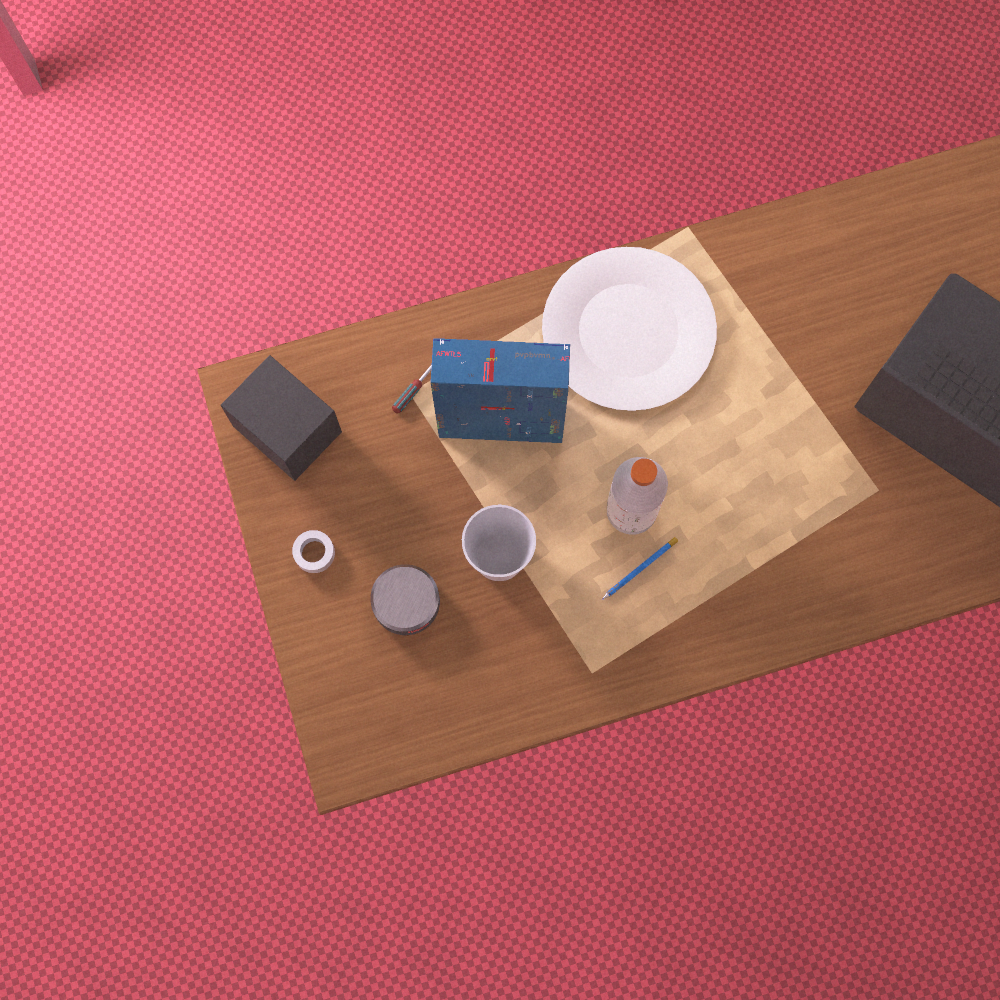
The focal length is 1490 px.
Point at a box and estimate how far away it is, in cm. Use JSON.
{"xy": [500, 389], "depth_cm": 172.8}
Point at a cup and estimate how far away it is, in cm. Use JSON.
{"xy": [498, 541], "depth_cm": 188.6}
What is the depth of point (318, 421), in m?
1.839
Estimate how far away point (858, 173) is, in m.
2.763
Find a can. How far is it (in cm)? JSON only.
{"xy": [405, 599], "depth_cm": 183.7}
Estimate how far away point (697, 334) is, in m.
1.948
